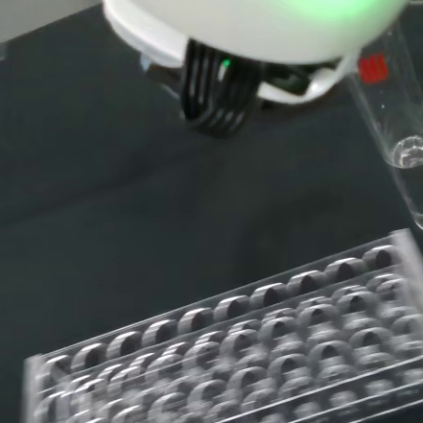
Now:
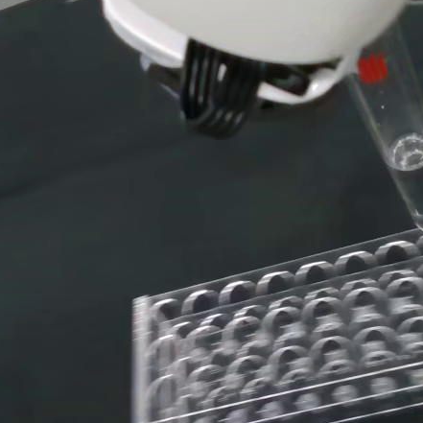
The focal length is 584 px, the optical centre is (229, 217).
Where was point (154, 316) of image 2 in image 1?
[48, 373]
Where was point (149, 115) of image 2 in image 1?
[64, 170]
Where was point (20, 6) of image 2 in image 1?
out of view
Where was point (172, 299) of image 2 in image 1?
[64, 356]
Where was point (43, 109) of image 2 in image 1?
out of view
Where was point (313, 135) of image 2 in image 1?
[216, 182]
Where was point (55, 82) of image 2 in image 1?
out of view
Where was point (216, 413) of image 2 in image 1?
out of view
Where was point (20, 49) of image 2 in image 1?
out of view
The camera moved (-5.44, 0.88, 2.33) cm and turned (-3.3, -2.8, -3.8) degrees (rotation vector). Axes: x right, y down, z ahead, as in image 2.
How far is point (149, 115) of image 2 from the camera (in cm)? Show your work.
In image 1: (64, 170)
Lens distortion: small
Corrected for the turn = (64, 170) rotated by (3.3, 2.8, 3.8) degrees = (98, 127)
Shift in x = 98 - 149 = -51 px
Pixels from centre = 98 - 229 = -131 px
Depth = (focal length * move right - pixels from centre * move ahead) / shift = (584 * (-5.44) - (-131) * 2.33) / (-51) = (-3176.96 - (-305.23)) / (-51) = -2871.73 / (-51) = 56.3 cm
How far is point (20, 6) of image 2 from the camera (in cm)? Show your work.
In image 1: out of view, so can't triangulate
Estimated depth ~ 76.3 cm
